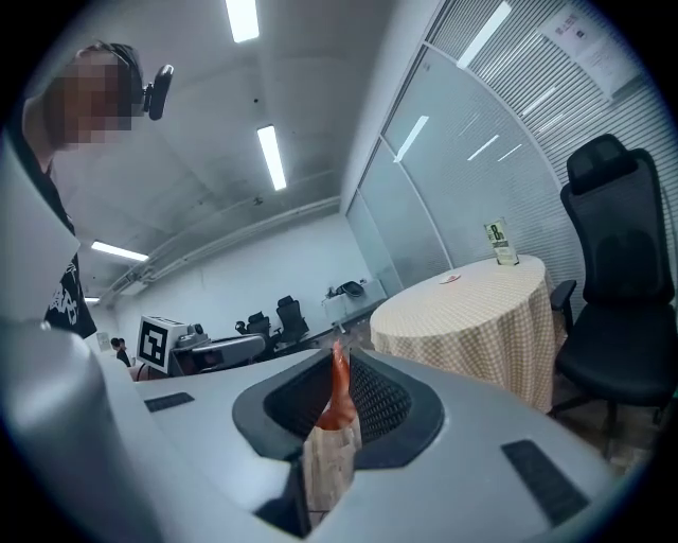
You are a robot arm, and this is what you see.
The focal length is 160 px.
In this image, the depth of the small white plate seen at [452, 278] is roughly 0.941 m.
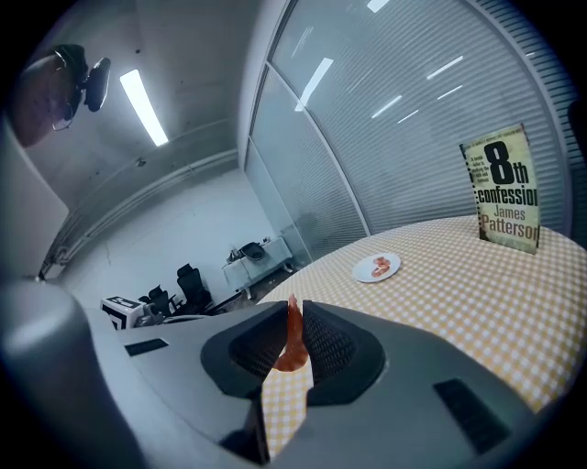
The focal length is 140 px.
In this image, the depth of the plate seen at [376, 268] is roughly 0.388 m.
